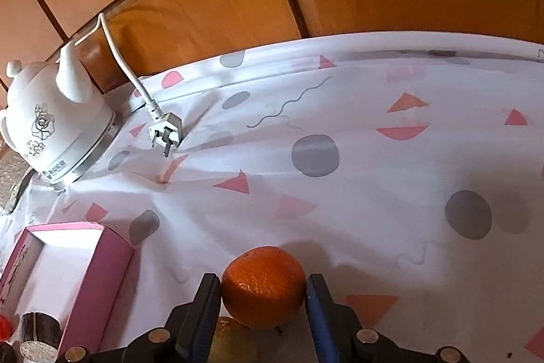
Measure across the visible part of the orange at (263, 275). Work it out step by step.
True span ≈ 3.6 cm
Endpoints: (261, 246), (267, 329)
Span in pixels = √((267 − 261)² + (329 − 246)²) = 83 px
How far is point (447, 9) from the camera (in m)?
0.185
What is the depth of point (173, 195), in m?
0.194
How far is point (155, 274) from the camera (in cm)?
17.0
